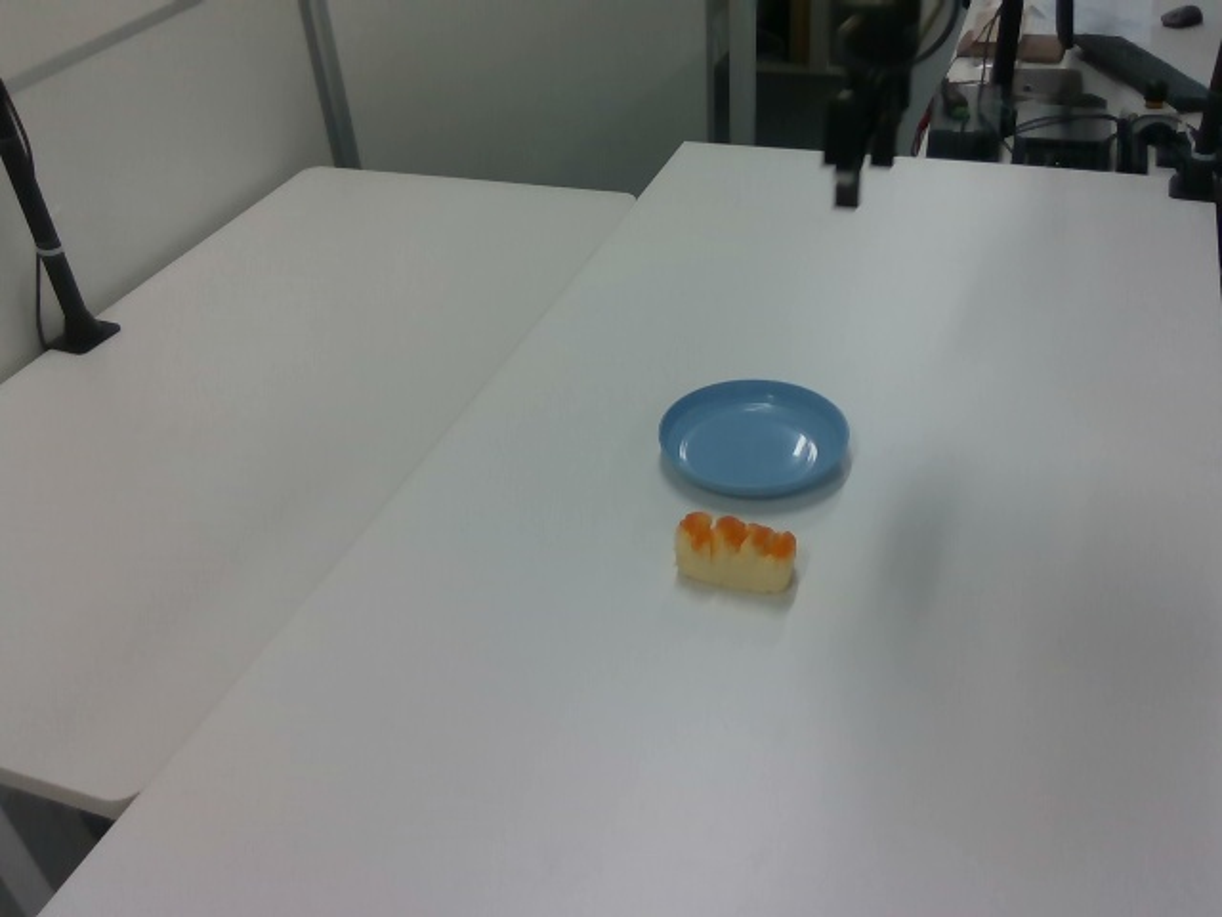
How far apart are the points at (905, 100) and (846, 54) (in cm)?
12.4
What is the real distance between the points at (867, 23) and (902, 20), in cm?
2.7
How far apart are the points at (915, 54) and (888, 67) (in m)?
0.03
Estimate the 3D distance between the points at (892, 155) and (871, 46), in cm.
14.5
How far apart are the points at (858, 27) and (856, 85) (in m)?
0.05
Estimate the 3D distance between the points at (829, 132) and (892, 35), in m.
0.09
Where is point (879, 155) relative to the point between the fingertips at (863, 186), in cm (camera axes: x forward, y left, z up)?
2.4, -1.9, 3.3
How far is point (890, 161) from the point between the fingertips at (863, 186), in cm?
4.5
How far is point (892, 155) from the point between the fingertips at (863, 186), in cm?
4.7
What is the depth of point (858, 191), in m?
0.99
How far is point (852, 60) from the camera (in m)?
0.94
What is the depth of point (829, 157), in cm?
96.1
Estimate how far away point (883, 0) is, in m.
0.91
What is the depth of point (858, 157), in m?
0.97
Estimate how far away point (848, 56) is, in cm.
94.2
